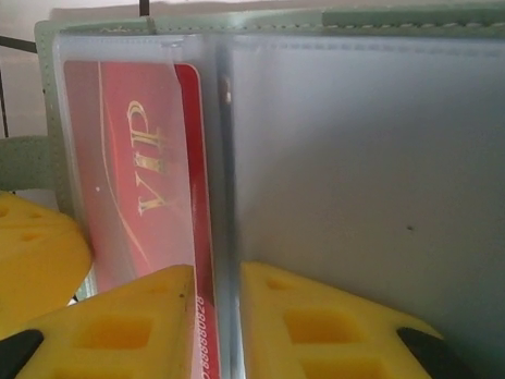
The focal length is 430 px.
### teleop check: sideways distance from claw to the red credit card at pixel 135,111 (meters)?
To line the gripper up with the red credit card at pixel 135,111, it needs to move 0.019 meters left.

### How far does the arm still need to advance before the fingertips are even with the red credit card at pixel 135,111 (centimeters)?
To be level with the red credit card at pixel 135,111, the gripper must still advance 2.3 centimeters.

